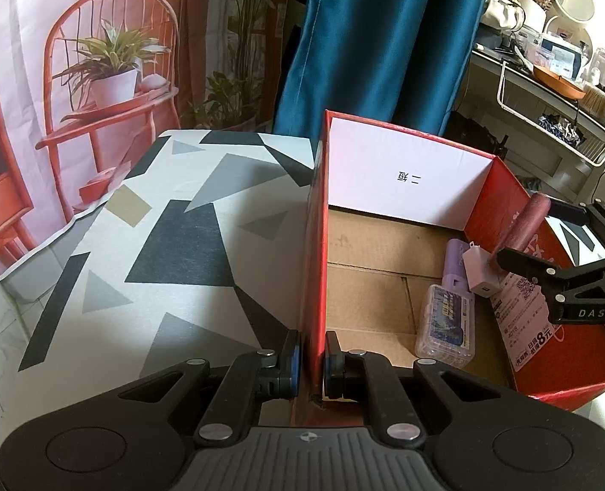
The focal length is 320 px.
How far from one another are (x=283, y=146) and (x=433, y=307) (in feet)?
1.234

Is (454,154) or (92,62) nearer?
(454,154)

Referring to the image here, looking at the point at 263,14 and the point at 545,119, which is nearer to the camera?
the point at 545,119

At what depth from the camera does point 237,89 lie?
1.071 m

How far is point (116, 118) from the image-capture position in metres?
0.732

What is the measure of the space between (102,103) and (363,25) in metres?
0.681

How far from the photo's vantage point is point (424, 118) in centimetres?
58.4

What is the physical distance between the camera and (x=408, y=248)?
0.374 meters

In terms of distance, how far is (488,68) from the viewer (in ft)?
2.051

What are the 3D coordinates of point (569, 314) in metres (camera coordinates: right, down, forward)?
(0.169, 0.041, 0.146)

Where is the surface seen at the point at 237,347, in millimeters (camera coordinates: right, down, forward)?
(-56, 86, 257)

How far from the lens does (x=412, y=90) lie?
0.552m

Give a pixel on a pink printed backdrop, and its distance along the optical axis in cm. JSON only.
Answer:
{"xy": [103, 60], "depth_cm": 60.0}

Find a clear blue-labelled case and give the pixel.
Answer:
(446, 324)

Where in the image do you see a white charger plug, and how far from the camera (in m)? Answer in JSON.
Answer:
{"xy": [481, 269], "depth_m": 0.282}

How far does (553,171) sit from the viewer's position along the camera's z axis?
1026 mm

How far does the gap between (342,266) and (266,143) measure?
0.299m

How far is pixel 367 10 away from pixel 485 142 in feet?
2.697

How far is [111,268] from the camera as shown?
29.4 cm

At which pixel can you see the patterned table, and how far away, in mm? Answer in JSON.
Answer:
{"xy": [154, 248], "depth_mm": 325}

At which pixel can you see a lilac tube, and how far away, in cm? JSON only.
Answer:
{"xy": [455, 261], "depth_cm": 33.7}

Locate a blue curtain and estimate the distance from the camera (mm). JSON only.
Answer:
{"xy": [385, 47], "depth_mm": 443}

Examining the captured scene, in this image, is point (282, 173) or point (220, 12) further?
point (220, 12)
